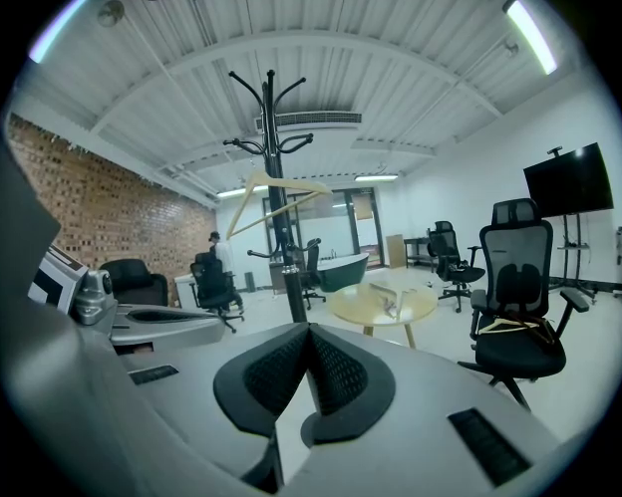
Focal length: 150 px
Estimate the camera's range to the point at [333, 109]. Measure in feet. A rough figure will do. 7 feet or so.
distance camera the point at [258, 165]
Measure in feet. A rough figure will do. The depth is 12 feet.
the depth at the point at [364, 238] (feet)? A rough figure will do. Somewhere near 19 feet.
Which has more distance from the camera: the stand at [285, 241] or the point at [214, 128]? That's the point at [214, 128].
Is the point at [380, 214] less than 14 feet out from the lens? Nope.
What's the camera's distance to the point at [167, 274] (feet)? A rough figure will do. The camera is 8 feet from the point at [167, 274].
